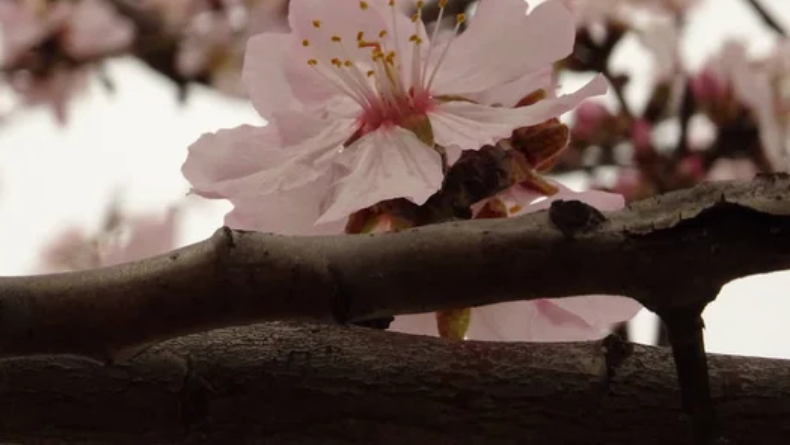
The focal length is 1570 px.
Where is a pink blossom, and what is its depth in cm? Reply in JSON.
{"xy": [376, 103], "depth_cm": 16.3}
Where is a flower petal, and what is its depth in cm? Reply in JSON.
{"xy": [499, 119], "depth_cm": 14.8}
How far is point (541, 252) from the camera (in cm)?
11.9
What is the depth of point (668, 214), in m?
0.119
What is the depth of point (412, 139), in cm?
15.2
